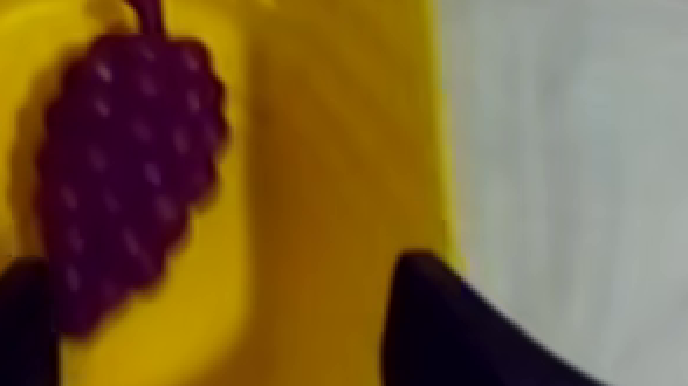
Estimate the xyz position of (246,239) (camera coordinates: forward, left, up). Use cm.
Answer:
(35.7, 3.8, -1.8)

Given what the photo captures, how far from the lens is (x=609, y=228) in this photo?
16.08 inches

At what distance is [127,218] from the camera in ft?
1.088

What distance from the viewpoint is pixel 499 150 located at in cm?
40.5

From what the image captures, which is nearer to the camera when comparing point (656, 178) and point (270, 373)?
point (270, 373)

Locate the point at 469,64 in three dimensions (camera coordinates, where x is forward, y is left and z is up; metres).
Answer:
(0.414, -0.058, 0.058)

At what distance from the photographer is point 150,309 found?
34.2cm

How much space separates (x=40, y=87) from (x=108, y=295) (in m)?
0.091

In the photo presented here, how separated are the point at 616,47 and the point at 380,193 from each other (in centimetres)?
20.3

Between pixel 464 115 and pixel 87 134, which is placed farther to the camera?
pixel 464 115

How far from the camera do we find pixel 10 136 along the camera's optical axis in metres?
0.340

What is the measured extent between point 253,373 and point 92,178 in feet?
0.315

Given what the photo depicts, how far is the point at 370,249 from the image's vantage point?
29.8 centimetres

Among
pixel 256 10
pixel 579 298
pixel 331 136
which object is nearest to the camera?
pixel 331 136

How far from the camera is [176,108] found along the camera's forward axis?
0.345 m

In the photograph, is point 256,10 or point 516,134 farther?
point 516,134

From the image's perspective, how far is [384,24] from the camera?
0.299 m

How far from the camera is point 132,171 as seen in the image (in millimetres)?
334

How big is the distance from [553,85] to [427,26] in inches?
6.34

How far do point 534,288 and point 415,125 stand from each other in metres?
0.141

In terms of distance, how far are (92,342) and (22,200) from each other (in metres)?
0.062

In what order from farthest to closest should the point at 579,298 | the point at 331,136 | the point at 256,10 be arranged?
the point at 579,298 > the point at 256,10 > the point at 331,136

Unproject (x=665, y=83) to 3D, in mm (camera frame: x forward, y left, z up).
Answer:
(441, -166, 53)
